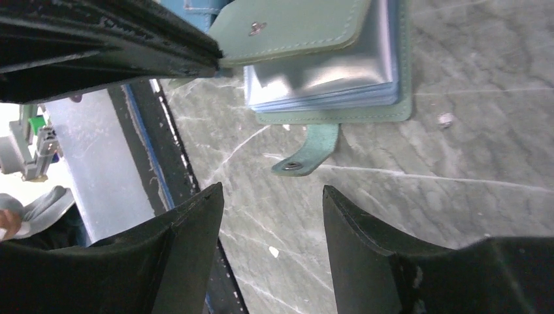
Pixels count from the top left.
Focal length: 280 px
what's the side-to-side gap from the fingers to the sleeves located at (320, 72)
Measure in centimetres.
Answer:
2.5 cm to the right.
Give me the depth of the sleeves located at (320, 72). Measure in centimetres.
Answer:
14.2 cm.
